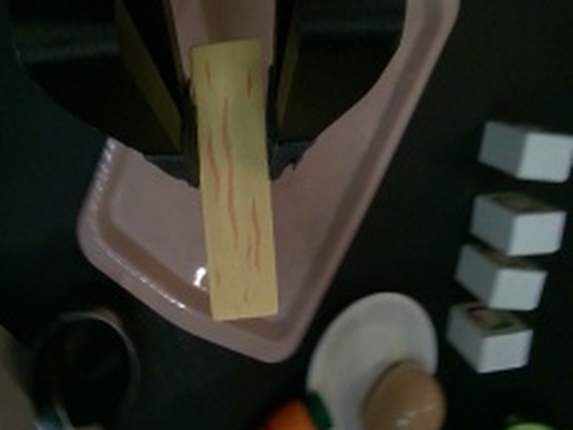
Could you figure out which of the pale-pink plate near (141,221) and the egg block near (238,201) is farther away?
pale-pink plate
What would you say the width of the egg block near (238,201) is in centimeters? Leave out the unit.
2.2
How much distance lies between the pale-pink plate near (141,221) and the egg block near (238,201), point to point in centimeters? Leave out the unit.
12.1
